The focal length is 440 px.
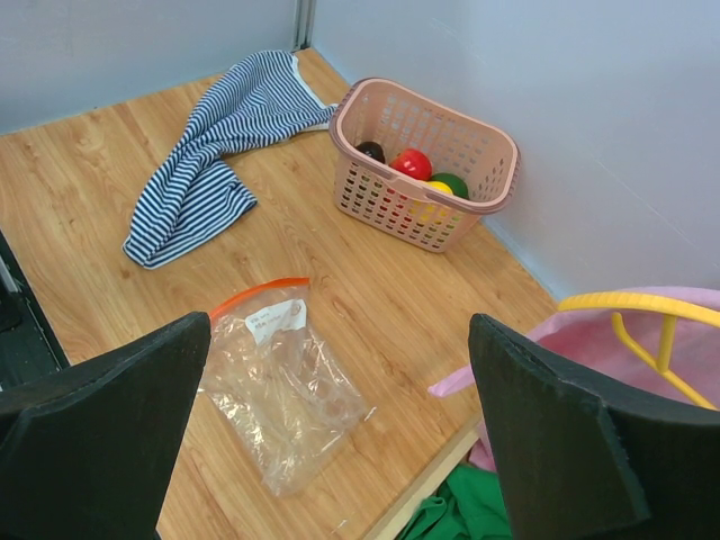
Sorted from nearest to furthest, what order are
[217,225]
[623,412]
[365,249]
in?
[623,412], [217,225], [365,249]

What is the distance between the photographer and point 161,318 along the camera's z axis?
24.97 inches

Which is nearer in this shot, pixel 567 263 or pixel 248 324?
pixel 248 324

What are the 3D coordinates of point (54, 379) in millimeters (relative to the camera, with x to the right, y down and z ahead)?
(-62, 23, 88)

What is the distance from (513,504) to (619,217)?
0.673 m

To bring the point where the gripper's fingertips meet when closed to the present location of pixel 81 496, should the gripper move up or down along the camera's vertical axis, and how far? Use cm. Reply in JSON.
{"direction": "down", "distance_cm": 2.3}

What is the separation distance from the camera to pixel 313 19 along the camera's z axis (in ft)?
3.276

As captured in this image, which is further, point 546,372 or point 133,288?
point 133,288

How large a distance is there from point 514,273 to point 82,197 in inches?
29.74

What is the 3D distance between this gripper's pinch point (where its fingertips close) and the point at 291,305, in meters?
0.490

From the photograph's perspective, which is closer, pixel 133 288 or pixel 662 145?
pixel 662 145

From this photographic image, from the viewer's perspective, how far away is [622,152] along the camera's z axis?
2.021ft

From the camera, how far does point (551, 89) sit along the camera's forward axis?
0.651 m

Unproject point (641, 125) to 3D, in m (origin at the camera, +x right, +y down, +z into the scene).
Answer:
(0.383, -0.190, 0.581)

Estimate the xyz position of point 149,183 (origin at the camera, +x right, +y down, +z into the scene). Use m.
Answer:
(-0.335, -0.134, 0.702)

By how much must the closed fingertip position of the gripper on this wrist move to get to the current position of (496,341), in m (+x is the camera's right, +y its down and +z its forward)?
(0.046, 0.001, -0.026)

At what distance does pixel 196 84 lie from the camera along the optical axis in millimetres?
886

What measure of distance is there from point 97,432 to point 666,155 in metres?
0.697

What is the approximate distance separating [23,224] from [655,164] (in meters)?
0.922

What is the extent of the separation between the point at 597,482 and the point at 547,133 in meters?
0.716

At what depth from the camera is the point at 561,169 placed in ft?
2.294

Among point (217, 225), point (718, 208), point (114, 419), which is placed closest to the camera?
point (114, 419)

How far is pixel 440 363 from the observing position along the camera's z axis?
27.14 inches

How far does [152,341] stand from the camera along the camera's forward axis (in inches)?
4.46

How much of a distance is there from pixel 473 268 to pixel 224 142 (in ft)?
1.635

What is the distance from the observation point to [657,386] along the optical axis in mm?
322

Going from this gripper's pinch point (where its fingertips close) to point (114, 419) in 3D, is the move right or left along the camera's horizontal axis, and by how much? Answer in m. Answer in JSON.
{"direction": "left", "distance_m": 0.045}
